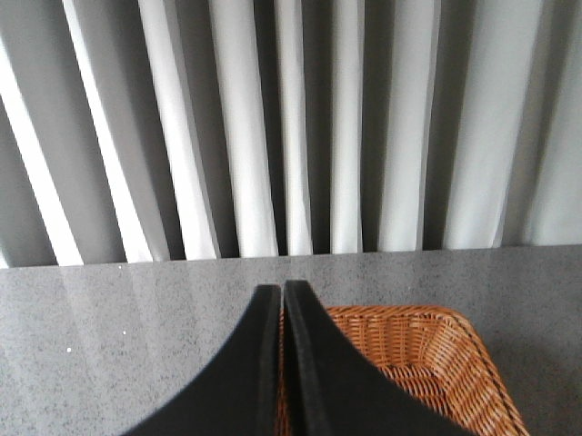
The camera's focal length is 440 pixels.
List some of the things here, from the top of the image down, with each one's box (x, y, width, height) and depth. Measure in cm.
1. white curtain: [0, 0, 582, 267]; 63.5 cm
2. brown wicker basket: [276, 306, 252, 130]; 48.4 cm

